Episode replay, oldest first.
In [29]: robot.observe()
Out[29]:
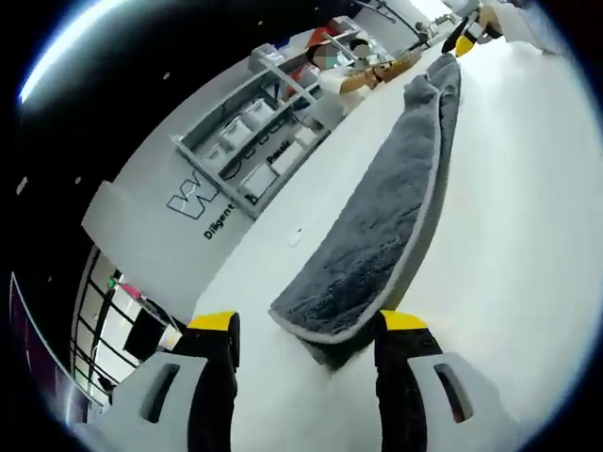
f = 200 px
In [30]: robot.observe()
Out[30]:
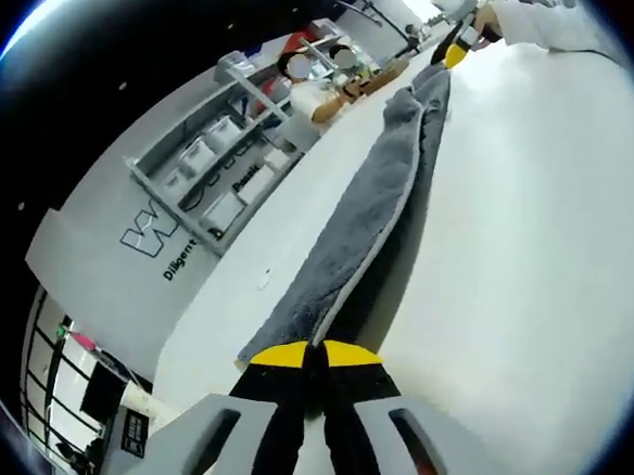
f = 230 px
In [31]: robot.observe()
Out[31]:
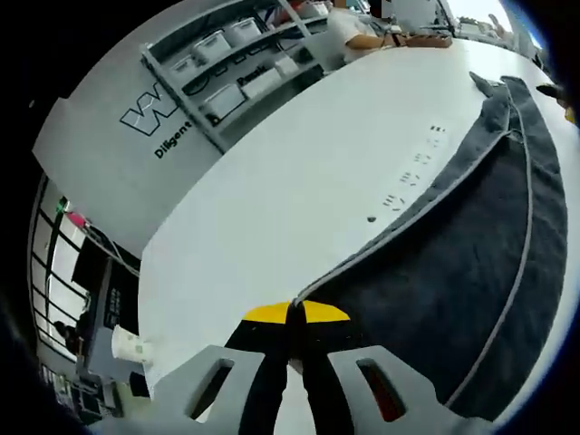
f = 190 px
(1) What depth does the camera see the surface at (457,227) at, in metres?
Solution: That's 0.117 meters.
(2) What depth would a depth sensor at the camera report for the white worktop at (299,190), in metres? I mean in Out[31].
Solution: I'd estimate 0.282 meters.
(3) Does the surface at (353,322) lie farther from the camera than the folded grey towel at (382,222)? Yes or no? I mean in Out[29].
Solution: No
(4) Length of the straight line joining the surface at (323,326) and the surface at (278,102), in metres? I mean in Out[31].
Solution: Approximately 2.654 meters.
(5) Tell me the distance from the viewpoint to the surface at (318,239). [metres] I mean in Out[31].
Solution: It's roughly 0.215 meters from the lens.
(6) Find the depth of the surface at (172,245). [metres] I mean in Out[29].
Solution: About 2.111 meters from the camera.
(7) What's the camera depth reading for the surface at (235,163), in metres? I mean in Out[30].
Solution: 2.643 meters, roughly.
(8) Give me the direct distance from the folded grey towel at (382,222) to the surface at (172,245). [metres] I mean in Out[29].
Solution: About 2.620 meters, straight-line.
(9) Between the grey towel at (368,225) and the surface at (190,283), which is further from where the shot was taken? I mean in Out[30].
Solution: I'd go with the surface at (190,283).
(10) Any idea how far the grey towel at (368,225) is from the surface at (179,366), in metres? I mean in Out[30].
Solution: Just about 0.500 meters.
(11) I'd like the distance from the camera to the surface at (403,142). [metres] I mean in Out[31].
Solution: Somewhere near 0.233 meters.
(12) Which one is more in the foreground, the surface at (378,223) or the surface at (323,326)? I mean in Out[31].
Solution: The surface at (323,326) sits closer.
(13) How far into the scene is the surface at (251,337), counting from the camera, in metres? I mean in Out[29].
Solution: Around 0.232 meters.
